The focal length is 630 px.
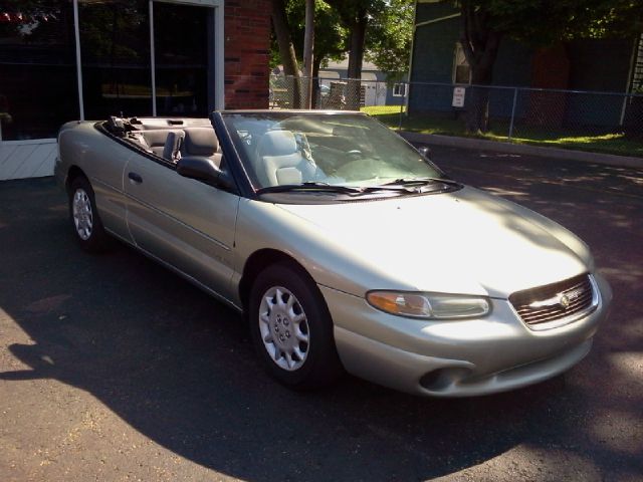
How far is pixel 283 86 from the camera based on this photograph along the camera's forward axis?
19.3 m

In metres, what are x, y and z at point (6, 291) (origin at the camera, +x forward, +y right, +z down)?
(4.77, -2.39, 0.38)

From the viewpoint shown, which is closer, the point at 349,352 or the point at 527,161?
the point at 349,352

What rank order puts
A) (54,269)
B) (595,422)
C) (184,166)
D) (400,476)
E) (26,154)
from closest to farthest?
1. (400,476)
2. (595,422)
3. (184,166)
4. (54,269)
5. (26,154)

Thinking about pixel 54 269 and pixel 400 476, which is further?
pixel 54 269

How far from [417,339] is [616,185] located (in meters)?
9.04

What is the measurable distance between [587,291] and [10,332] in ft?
11.5

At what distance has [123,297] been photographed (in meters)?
4.73

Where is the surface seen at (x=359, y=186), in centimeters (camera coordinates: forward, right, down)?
(396, 24, -34)

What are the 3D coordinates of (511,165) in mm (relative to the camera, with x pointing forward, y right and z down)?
(12688, 3844, -1531)

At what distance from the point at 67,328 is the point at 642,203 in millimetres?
8006

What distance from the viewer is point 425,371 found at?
2.88 metres

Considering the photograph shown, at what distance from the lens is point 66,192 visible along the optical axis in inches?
234

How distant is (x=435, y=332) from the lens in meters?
2.86

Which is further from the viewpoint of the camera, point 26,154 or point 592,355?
point 26,154

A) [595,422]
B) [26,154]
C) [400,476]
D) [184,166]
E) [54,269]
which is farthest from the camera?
[26,154]

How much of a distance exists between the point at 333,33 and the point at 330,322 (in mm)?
29838

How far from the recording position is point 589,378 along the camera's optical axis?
3.75 meters

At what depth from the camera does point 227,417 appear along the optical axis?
3193 mm

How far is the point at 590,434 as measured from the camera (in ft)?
10.3

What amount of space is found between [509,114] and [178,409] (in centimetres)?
2082

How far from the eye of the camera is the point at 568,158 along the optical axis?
14039mm

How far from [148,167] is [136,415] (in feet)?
6.83
